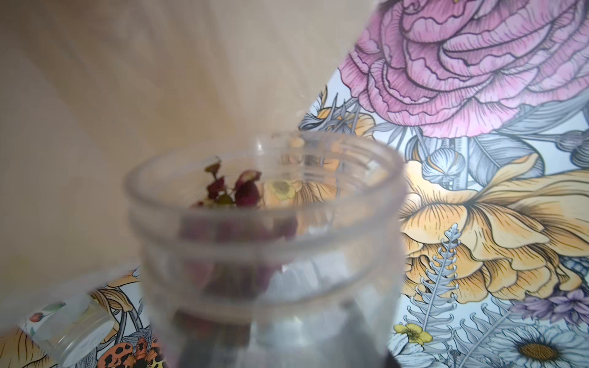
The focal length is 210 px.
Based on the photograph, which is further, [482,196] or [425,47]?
[482,196]

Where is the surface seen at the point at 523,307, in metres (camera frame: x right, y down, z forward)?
(0.390, 0.178, 0.341)

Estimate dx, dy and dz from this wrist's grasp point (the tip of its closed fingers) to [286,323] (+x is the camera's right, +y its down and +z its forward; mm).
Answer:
(-3, 76, 119)

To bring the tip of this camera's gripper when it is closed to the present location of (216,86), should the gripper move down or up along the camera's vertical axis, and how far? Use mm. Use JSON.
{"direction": "up", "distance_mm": 111}

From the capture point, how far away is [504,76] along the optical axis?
24.0 centimetres

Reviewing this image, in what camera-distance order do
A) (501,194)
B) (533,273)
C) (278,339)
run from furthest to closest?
(533,273) > (501,194) > (278,339)

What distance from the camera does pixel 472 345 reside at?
0.41 meters

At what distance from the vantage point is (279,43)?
0.434ft

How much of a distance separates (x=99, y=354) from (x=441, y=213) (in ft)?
2.19

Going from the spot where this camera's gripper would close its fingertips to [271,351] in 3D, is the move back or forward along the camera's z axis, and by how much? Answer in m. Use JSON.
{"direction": "back", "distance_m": 0.030}

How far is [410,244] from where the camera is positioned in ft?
1.22

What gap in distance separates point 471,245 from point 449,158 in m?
0.15

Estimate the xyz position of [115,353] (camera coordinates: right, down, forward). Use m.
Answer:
(-0.345, 0.299, 0.409)

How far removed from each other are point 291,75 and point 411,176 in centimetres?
27.4

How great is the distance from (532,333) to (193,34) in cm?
61.4

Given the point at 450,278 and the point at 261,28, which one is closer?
the point at 261,28

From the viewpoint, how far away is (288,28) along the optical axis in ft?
0.43

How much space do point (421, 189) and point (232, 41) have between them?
327 millimetres

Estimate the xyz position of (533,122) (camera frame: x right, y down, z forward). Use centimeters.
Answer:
(29.4, -7.9, 24.7)

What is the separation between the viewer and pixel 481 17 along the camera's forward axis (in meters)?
0.23

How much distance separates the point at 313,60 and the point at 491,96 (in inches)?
10.20

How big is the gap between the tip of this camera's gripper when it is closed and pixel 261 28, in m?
0.15

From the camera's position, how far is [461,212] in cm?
31.9

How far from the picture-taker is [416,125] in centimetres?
29.3

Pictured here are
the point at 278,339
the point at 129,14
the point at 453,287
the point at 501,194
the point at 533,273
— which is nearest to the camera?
the point at 278,339

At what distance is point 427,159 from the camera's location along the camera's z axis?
30.7 centimetres

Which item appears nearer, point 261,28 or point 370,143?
point 261,28
